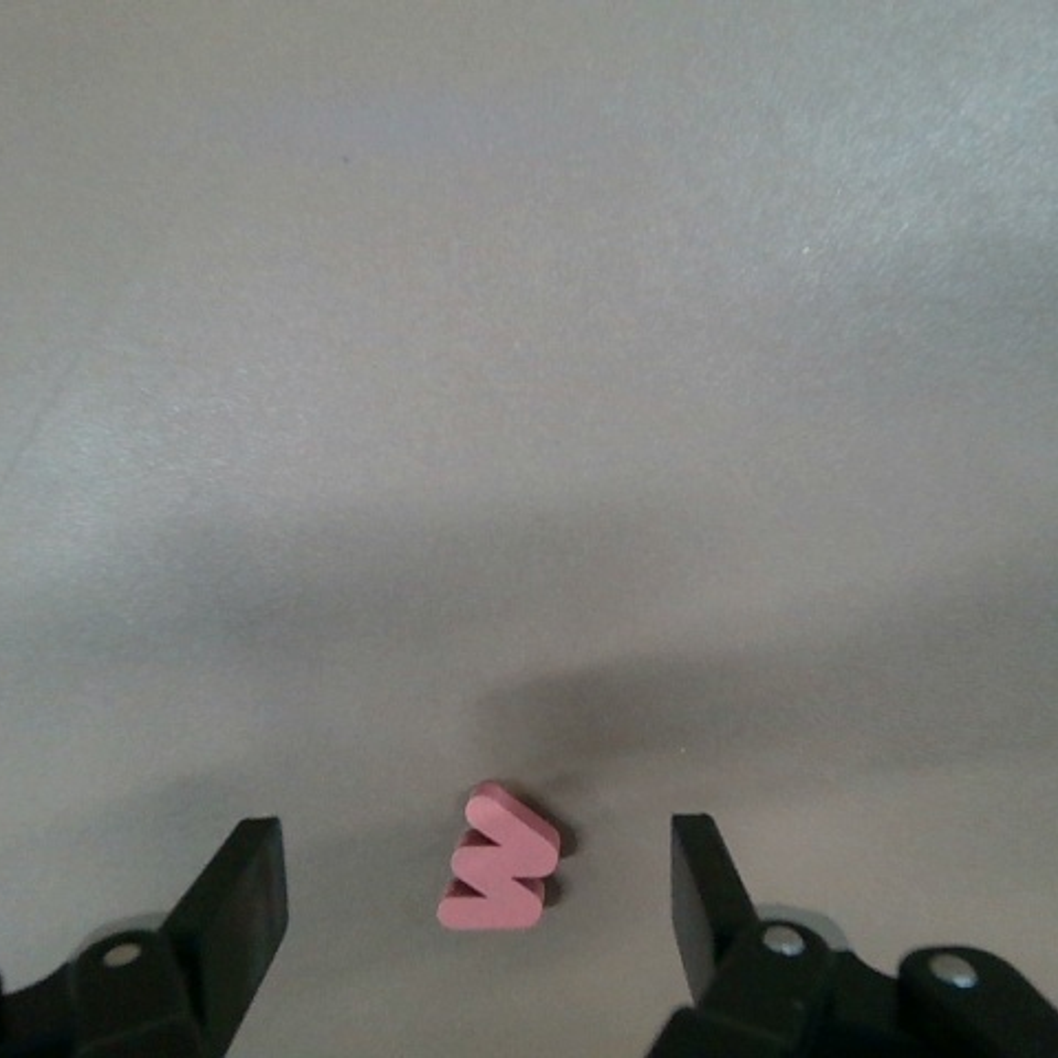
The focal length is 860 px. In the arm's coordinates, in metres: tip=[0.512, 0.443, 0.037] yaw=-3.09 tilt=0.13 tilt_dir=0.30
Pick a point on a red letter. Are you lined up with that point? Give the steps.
Red letter: at (501, 862)
Going straight down, the gripper lands at: (510, 752)
Gap right in the picture ~ -0.001 m
Gap up in the picture ~ -0.025 m
Picture right, in the arm's axes = (cos(yaw), sin(yaw)) = (cos(-3.09), sin(-3.09)) = (-0.999, -0.052)
Picture up, in the arm's axes = (-sin(yaw), cos(yaw)) = (0.052, -0.999)
Move = gap right * picture right + gap up * picture up = -0.001 * (-0.999, -0.052) + (-0.025) * (0.052, -0.999) = (0.000, 0.025) m
New position = tip + move = (0.512, 0.443) + (0.000, 0.025) = (0.512, 0.468) m
Length of the move = sqrt(0.000**2 + 0.025**2) = 0.025 m
Lined up (within 0.02 m)? 0.025 >= 0.02, so no
